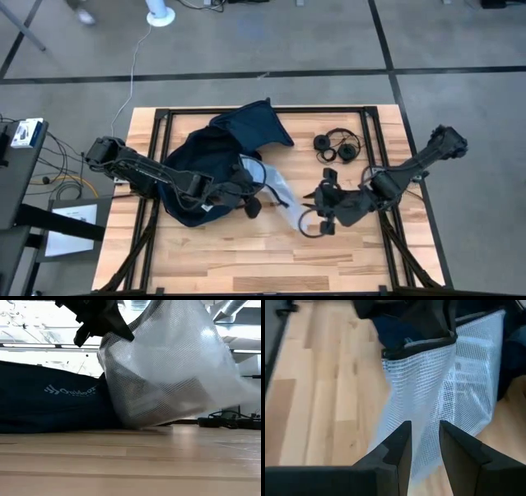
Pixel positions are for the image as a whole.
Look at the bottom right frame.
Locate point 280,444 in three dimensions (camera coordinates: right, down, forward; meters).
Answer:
(-0.207, 0.084, 0.338)

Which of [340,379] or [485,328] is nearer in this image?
[485,328]

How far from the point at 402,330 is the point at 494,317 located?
0.594ft

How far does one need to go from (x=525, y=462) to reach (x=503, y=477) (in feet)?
1.253

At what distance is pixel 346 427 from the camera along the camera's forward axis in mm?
358

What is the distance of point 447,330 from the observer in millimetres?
216

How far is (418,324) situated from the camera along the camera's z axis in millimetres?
228

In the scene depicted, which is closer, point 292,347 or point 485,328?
point 485,328

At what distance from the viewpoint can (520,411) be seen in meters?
0.385

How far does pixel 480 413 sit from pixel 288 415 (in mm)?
369

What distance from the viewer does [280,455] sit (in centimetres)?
32.8

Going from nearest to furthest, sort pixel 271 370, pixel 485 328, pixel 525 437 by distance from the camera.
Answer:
pixel 485 328
pixel 525 437
pixel 271 370

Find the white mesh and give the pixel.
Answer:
(447, 389)

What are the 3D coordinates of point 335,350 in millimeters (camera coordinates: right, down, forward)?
(-149, -118, 458)

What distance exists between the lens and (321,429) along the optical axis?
354 millimetres

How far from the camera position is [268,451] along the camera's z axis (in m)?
0.331

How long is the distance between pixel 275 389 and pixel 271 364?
72 mm

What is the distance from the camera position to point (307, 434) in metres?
0.348
